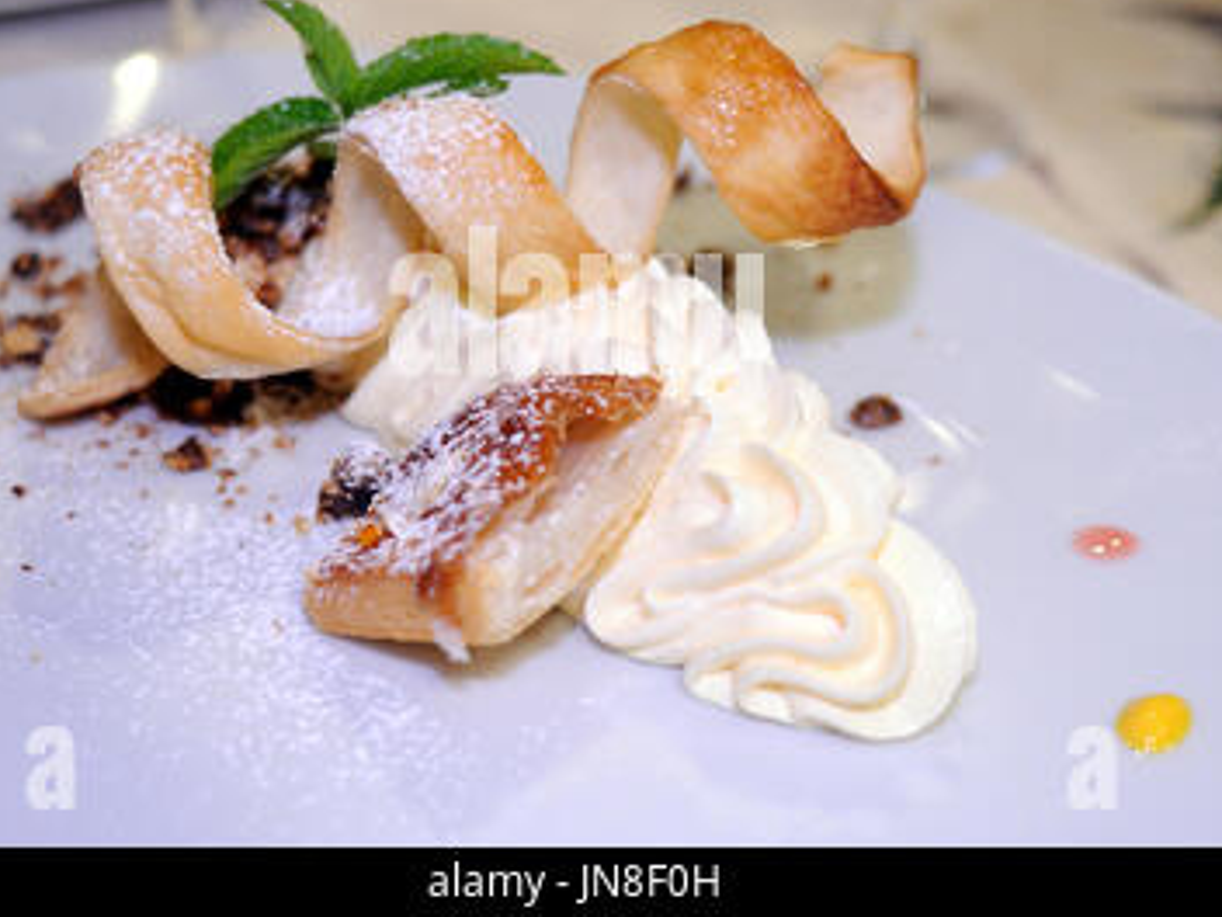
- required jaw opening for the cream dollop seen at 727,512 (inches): 1.9
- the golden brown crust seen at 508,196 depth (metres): 0.387
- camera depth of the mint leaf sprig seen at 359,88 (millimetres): 407
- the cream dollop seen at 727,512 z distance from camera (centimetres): 37.1
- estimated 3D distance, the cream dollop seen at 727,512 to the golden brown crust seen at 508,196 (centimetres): 5.9
